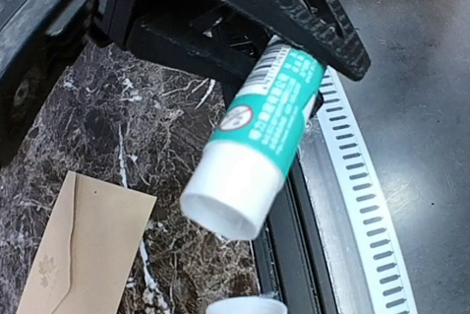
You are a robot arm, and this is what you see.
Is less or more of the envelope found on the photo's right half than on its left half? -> less
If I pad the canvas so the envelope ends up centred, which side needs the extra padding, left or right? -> left
